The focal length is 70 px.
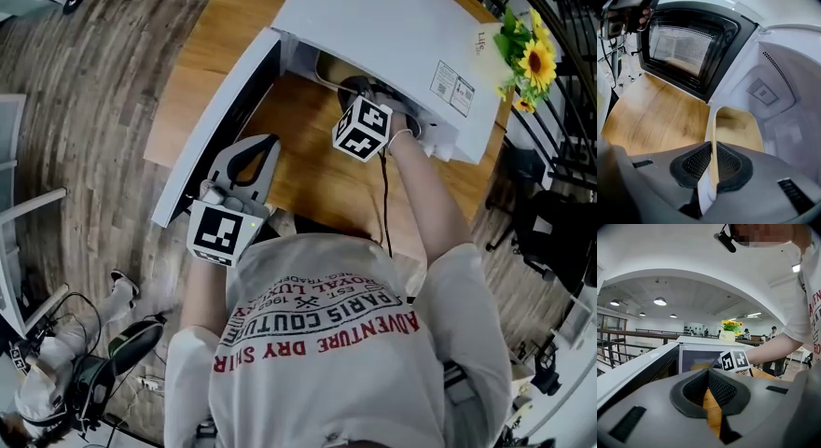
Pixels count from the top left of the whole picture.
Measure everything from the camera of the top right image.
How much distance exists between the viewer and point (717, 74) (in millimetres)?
144

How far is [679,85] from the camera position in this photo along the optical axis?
195 mm

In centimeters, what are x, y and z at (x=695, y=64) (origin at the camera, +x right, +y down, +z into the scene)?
(-3.6, -12.1, 14.8)

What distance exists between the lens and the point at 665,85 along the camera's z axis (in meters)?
0.213

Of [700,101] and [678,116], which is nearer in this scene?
[678,116]

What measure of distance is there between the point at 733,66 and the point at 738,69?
0.012 metres

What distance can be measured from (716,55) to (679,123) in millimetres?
190

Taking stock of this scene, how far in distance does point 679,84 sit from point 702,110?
0.112m

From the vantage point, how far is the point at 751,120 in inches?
5.72

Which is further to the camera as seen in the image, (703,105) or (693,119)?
(703,105)

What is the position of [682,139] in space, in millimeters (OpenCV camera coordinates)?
(-70, 70, 163)

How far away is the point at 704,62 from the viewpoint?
137 millimetres

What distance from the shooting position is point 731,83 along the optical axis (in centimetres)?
14.2

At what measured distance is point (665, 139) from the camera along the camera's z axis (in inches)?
5.78

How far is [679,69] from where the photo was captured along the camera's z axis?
0.561 feet

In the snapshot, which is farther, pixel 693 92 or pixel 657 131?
pixel 693 92

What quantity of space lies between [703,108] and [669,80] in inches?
5.80
